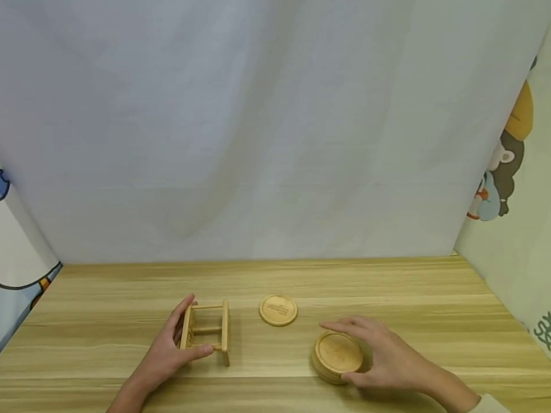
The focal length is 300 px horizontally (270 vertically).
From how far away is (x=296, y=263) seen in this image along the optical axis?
0.748 meters

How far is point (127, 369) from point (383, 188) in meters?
0.653

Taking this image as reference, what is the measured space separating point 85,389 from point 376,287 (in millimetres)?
602

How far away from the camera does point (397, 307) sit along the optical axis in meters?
0.649

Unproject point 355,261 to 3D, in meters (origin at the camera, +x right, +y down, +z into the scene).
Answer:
(0.195, 0.150, 0.758)

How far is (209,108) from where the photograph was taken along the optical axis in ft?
1.850

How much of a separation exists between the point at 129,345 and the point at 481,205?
2.646 ft

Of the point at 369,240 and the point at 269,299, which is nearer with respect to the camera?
the point at 269,299

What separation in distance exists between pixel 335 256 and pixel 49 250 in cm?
71.6

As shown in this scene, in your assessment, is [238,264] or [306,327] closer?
[306,327]

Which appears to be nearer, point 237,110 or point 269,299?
point 237,110

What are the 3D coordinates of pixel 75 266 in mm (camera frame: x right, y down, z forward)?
(-516, 173, 725)

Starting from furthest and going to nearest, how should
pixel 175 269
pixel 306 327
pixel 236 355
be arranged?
1. pixel 175 269
2. pixel 306 327
3. pixel 236 355

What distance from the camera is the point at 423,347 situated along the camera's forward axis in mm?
572

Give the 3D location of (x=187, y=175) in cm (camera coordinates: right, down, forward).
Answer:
(-19.4, -7.6, 64.0)

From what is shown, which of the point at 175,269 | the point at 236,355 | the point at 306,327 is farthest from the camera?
the point at 175,269

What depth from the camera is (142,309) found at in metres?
0.627

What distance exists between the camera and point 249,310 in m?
0.625

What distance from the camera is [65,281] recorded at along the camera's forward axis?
2.240ft

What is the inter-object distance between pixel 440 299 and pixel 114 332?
26.95 inches

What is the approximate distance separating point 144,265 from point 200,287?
0.580 feet

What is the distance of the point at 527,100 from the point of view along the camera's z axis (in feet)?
1.877

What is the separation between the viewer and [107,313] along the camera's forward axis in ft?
2.014
